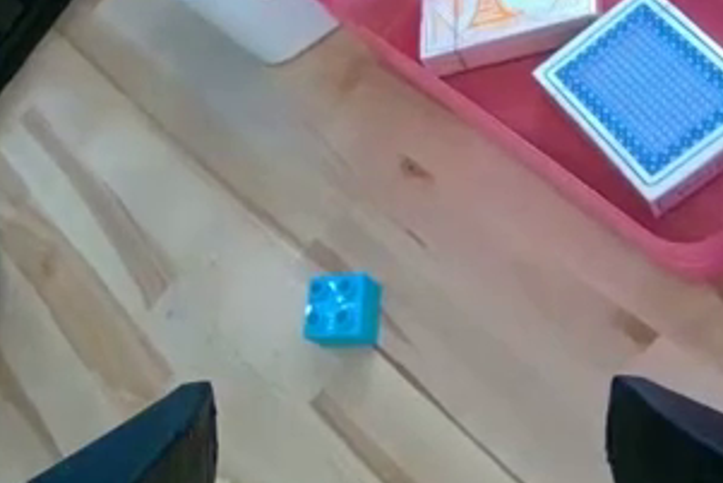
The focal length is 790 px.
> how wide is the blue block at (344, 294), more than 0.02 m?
yes
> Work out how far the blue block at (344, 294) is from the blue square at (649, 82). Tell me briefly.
Roughly 0.169 m in a straight line.
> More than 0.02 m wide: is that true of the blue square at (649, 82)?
yes
